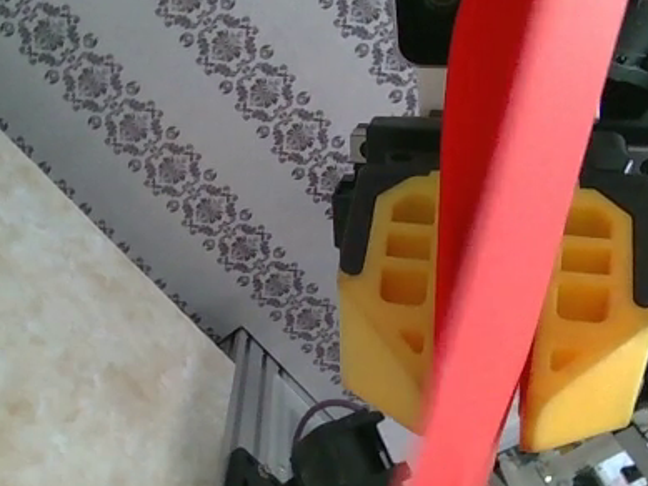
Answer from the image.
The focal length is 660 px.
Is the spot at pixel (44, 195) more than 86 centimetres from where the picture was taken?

No

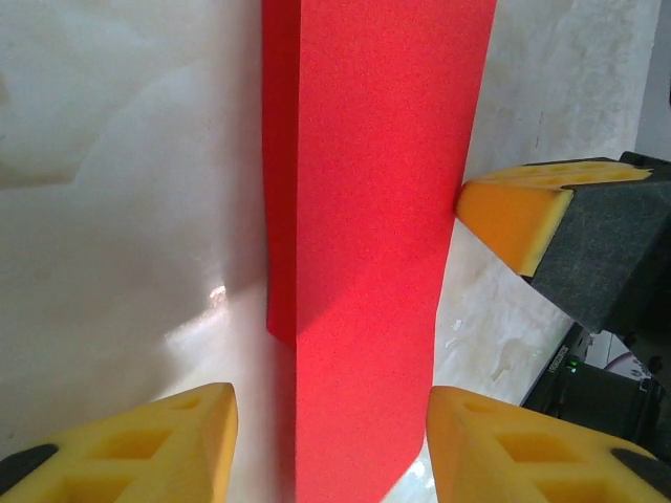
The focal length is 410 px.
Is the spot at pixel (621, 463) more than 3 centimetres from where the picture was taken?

Yes

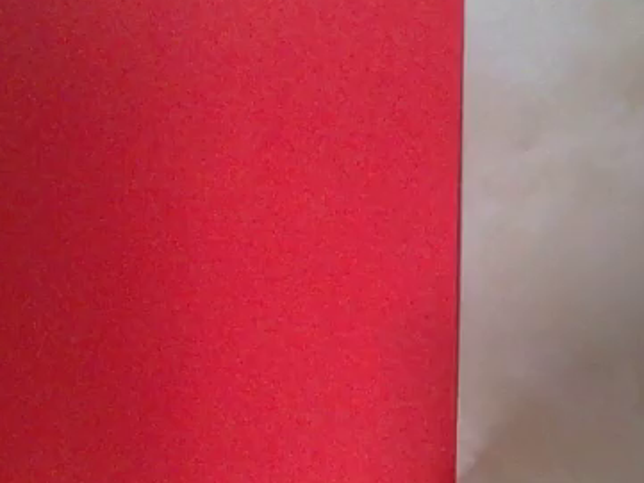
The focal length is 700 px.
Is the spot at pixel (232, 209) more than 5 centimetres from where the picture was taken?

Yes

